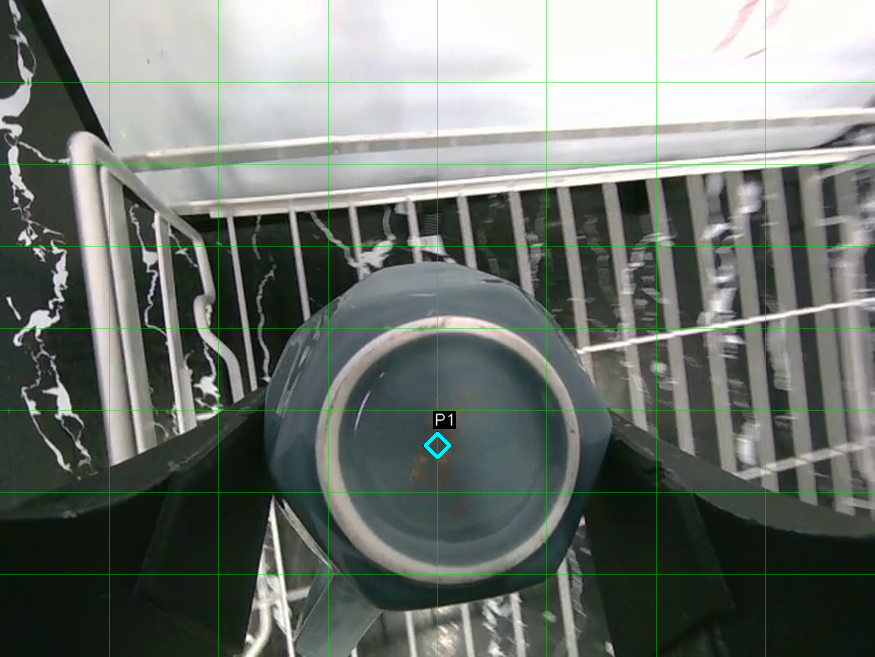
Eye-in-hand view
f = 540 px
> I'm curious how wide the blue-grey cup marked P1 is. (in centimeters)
Roughly 5.7 centimetres
